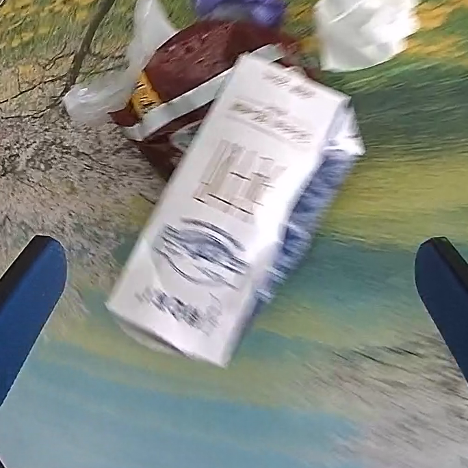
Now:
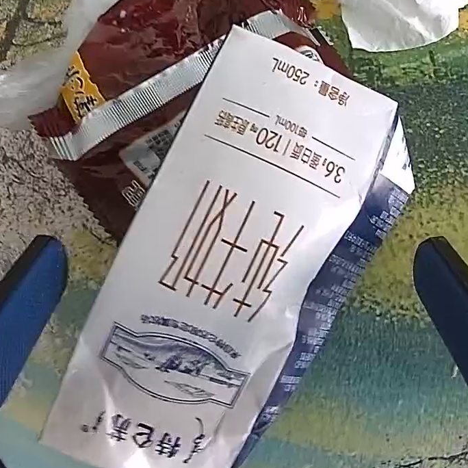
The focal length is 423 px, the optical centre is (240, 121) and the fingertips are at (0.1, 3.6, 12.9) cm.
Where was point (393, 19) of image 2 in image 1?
[351, 48]
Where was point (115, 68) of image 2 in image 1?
[168, 83]
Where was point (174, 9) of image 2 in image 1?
[207, 45]
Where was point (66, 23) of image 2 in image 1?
[127, 56]
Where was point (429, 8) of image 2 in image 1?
[378, 40]
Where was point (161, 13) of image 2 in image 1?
[198, 48]
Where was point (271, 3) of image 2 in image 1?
[270, 41]
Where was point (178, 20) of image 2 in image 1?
[210, 52]
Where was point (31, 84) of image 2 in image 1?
[107, 94]
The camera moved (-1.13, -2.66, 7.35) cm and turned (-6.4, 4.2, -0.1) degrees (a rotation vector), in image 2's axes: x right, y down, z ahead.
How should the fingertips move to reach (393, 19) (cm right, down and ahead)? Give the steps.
Same point in image 1: (351, 48)
Lens distortion: too large to triangulate
Estimated depth: about 14.7 cm
Right of the camera: about 5.7 cm
Down from the camera: about -3.8 cm
From the fingertips = (right, down, depth) - fingertips = (5.7, -3.8, 14.7) - (0.1, 3.6, 12.9) = (5.6, -7.4, 1.8) cm
Between the fingers? no
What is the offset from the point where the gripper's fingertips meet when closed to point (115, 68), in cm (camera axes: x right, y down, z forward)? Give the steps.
Same point in image 1: (168, 83)
Lens distortion: small
Corrected for the turn = (168, 83) rotated by (6.4, -4.2, 0.1) degrees = (134, 34)
Disparity in y = 34 - 68 = -34 px
Pixels from centre = 34 - 121 = -87 px
Depth = (focal length * move down - pixels from centre * move ahead) / disparity = (423 * (-2.66) - (-87) * 7.35) / (-34) = (-1125.18 - (-639.45)) / (-34) = -485.73 / (-34) = 14.3 cm
Right of the camera: about -4.4 cm
Down from the camera: about -1.9 cm
From the fingertips = (right, down, depth) - fingertips = (-4.4, -1.9, 14.3) - (0.1, 3.6, 12.9) = (-4.5, -5.5, 1.4) cm
Between the fingers? no
